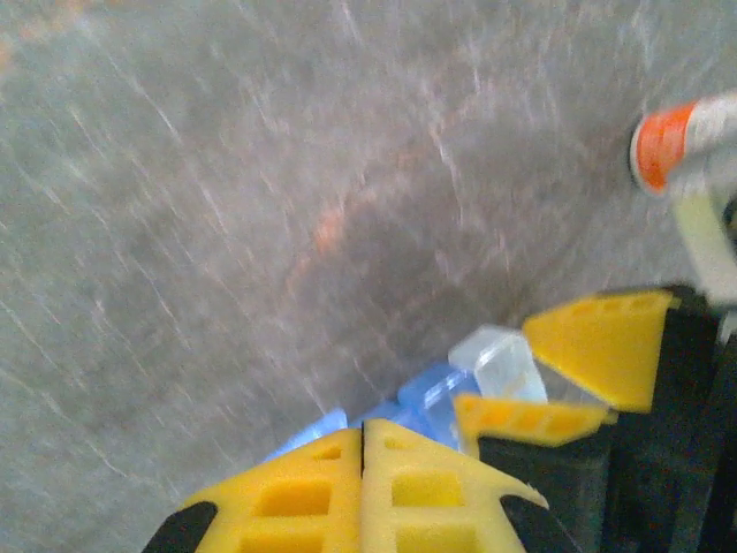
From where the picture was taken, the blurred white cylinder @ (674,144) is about 22.2 cm away.
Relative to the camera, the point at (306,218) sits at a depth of 16.9 cm.
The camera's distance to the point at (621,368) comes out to 18.9 cm.
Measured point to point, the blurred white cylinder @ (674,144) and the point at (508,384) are 14.9 cm apart.
